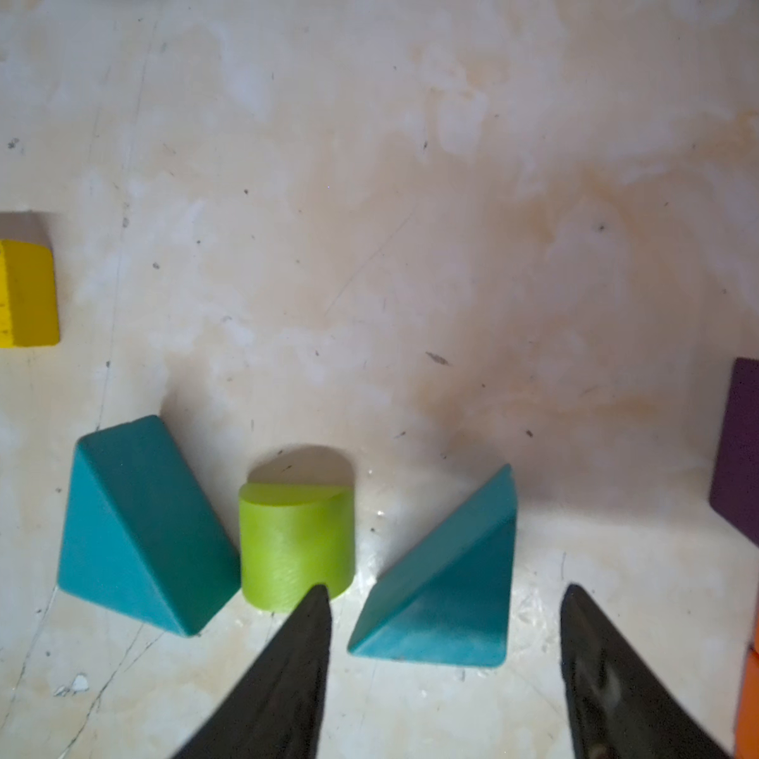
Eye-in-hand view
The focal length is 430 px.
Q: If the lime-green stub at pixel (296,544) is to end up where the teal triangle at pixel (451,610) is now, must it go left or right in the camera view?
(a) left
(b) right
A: b
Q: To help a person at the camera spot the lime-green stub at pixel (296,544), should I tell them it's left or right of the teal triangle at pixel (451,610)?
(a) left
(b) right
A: a
